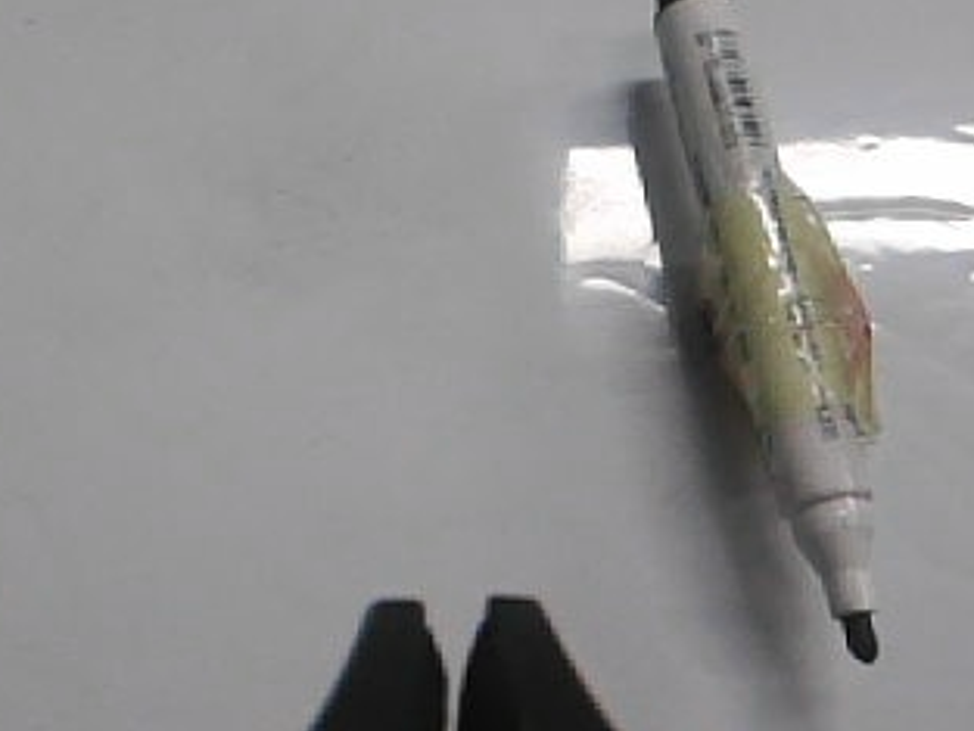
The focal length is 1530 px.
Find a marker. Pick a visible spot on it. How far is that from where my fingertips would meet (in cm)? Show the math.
Where the fingertips would meet: at (448, 710), depth ≈ 11.6 cm
Marker: at (779, 303), depth ≈ 26.4 cm
Ahead = object depth − fingertip depth = 26.4 − 11.6 = 14.8 cm
Right of the fingertips ≈ 5.7 cm
Down from the fingertips ≈ -2.8 cm
Straight-line distance = √(ahead² + right² + down²) = √(14.8² + 5.7² + (-2.8)²) = 16.1 cm
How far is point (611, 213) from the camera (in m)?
0.303
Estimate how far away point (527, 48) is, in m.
0.319
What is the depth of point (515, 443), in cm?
28.2
